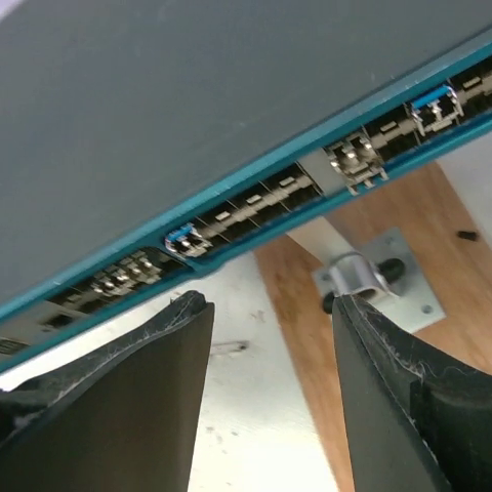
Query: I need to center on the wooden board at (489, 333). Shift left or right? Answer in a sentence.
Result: I'm going with right.
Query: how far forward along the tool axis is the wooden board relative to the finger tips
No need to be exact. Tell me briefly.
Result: Around 104 millimeters forward.
